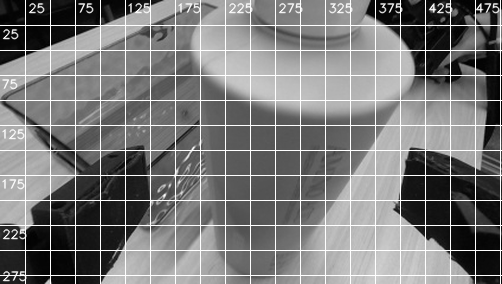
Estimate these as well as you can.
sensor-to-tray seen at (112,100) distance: 305 mm
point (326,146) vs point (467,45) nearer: point (326,146)
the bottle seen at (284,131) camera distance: 77 mm
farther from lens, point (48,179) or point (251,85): point (48,179)
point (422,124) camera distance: 331 mm
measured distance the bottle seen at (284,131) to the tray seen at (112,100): 292 mm
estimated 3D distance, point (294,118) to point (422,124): 333 mm
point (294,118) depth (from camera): 73 mm
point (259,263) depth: 175 mm
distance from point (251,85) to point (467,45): 409 mm
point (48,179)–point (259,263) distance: 227 mm
